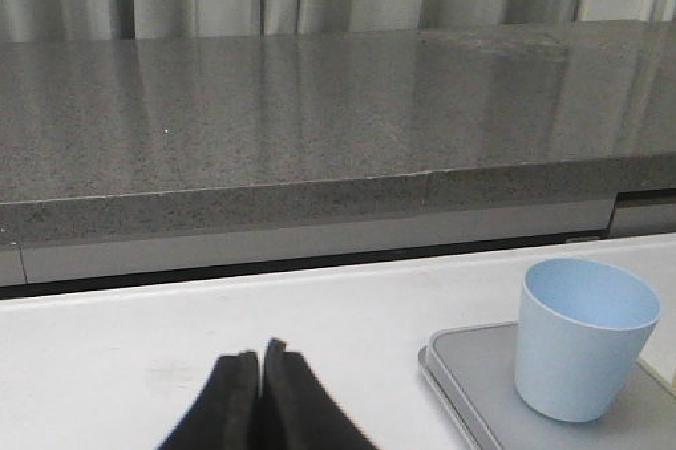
How long do you think the cup at [571, 375] is in cm? Leave out the unit.
10.1
What's the range from the camera to the cup at [571, 375] in cm? Leave out the unit.
38.3
